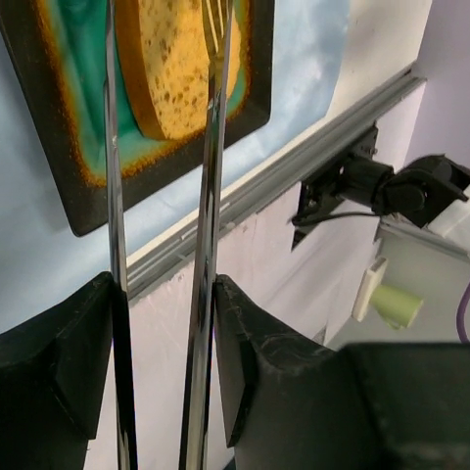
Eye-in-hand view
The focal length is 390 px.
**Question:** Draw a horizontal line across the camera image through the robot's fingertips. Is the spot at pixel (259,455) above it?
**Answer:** no

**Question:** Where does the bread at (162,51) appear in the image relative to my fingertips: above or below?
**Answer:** above

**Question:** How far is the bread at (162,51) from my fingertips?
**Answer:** about 0.14 m

